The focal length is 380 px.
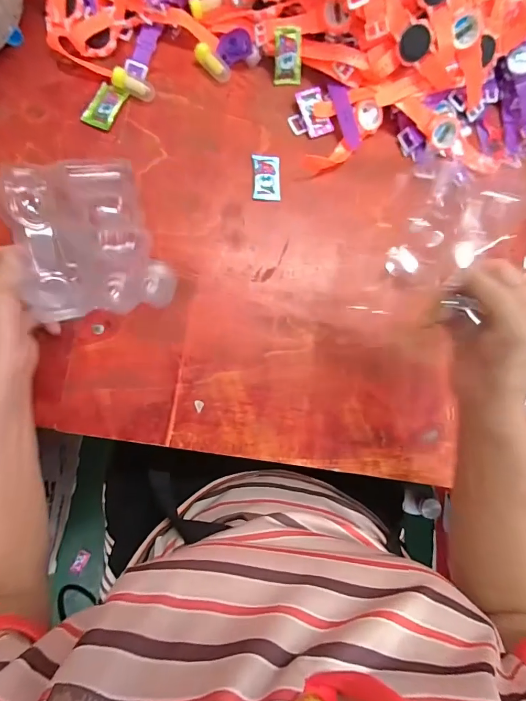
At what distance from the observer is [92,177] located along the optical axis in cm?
40.4

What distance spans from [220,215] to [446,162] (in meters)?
0.271

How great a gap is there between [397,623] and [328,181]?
1.388ft

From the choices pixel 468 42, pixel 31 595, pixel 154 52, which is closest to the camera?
pixel 31 595

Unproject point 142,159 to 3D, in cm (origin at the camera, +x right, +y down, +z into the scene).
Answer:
(-13.4, -21.2, 42.7)

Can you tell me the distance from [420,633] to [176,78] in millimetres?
564

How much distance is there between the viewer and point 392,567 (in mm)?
270

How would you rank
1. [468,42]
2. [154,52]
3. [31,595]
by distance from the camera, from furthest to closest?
1. [154,52]
2. [468,42]
3. [31,595]

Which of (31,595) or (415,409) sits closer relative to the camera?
(31,595)

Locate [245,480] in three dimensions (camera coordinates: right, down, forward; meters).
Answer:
(-0.020, 0.144, 0.428)

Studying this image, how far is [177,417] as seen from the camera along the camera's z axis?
39.9 cm

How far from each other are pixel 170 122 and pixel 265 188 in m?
0.133

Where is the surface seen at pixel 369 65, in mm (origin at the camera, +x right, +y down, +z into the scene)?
(119, -318, 428)

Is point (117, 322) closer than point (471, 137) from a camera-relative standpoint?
Yes

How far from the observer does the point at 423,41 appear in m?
0.410

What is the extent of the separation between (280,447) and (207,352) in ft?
0.418

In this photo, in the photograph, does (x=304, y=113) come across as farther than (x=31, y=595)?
Yes

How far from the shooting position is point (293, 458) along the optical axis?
408mm

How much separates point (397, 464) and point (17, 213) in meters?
0.460

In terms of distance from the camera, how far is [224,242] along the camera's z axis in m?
0.427

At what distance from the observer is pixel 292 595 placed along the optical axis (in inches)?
9.20

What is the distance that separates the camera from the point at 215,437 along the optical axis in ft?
1.317

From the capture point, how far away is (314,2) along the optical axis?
422 mm
